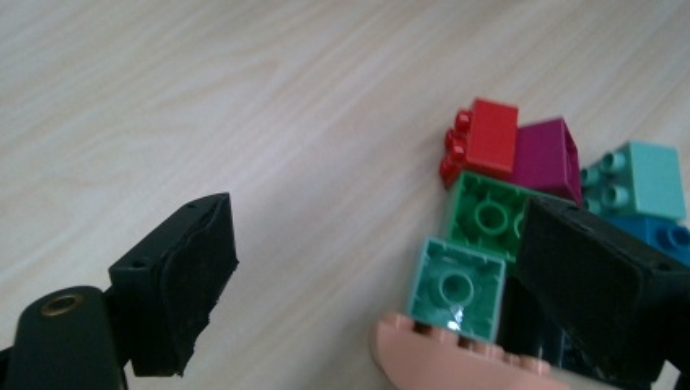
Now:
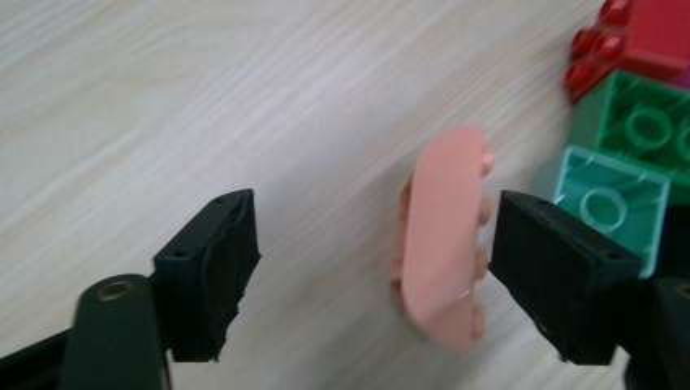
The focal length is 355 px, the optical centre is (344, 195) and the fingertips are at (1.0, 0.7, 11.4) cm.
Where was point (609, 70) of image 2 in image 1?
[460, 169]
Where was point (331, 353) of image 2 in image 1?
out of view
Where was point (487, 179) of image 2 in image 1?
[375, 261]
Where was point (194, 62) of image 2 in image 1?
[127, 164]
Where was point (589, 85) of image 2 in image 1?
[454, 177]
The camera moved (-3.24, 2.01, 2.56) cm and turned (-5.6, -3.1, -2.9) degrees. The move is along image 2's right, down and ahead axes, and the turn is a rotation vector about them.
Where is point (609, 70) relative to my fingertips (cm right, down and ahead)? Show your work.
In image 1: (460, 169)
Lens distortion: small
Without the rotation = (460, 169) rotated by (5.6, 3.1, 2.9) degrees = (485, 140)
Shift in x = 485 - 609 = -124 px
Pixels from centre = 485 - 344 = 141 px
Depth = (focal length * move right - pixels from centre * move ahead) / shift = (355 * (-3.24) - 141 * 2.56) / (-124) = (-1150.2 - 360.96) / (-124) = -1511.16 / (-124) = 12.2 cm
Right of the camera = (x - centre x) * depth / focal length = (609 - 344) * 12.2 / 355 = 9.1 cm
Down from the camera = (y - centre y) * depth / focal length = (70 - 195) * 12.2 / 355 = -4.3 cm
Offset = (right, down, depth) - fingertips = (9.1, -4.3, 12.2) - (1.0, 0.7, 11.4) = (8.1, -5.0, 0.8) cm
Between the fingers? no
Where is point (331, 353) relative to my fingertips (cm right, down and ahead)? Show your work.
In image 1: out of view, so can't triangulate
Depth: about 12.1 cm
Right of the camera = (x - centre x) * depth / focal length = (331 - 344) * 12.1 / 355 = -0.4 cm
Down from the camera = (y - centre y) * depth / focal length = (353 - 195) * 12.1 / 355 = 5.4 cm
Offset = (right, down, depth) - fingertips = (-0.4, 5.4, 12.1) - (1.0, 0.7, 11.4) = (-1.4, 4.7, 0.7) cm
Between the fingers? no
